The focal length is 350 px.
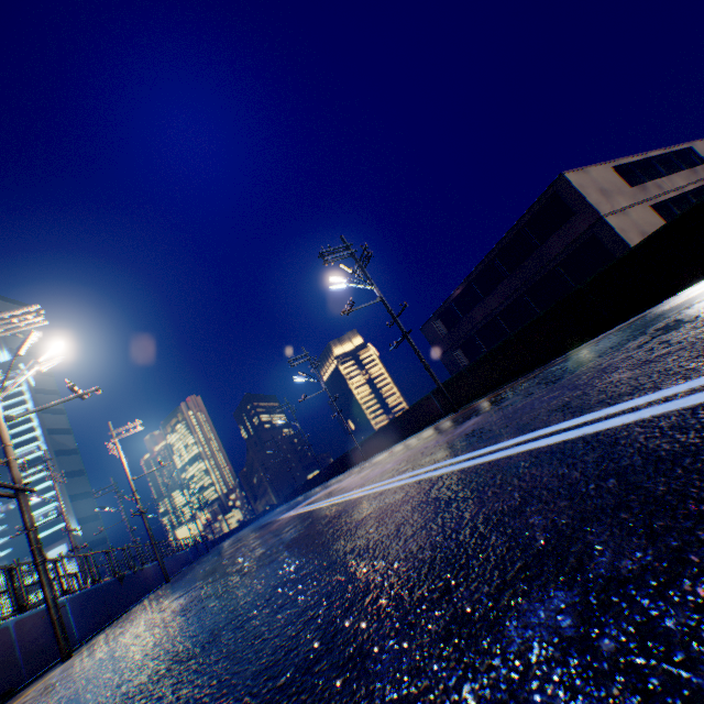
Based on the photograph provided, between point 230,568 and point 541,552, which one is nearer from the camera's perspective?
point 541,552

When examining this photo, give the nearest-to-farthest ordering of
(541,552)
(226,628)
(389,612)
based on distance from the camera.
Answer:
1. (541,552)
2. (389,612)
3. (226,628)

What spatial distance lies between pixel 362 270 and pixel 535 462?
15.4m

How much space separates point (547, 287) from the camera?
21.2 metres

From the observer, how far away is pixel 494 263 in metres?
22.9

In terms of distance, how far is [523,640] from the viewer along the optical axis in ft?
2.54

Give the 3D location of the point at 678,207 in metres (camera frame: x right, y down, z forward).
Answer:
(20.66, -9.16, 22.30)

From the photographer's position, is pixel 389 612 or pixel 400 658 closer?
pixel 400 658

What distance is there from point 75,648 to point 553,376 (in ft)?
43.4

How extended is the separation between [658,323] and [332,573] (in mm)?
5070

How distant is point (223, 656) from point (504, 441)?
244cm

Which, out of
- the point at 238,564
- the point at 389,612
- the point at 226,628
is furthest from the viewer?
the point at 238,564

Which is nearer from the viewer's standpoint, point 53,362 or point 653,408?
point 653,408

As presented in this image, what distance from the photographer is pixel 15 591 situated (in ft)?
28.0

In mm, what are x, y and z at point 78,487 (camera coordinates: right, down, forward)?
(-60620, 30127, 78062)

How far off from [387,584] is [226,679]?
0.82 m

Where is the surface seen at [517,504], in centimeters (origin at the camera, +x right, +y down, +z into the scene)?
(72, 66, 153)

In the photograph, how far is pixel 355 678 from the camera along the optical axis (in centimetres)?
100

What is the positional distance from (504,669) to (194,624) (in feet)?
11.5

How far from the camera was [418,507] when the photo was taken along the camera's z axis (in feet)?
8.24

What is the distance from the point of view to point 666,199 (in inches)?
785

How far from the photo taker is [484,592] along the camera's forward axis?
104cm

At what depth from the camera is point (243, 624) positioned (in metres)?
2.22
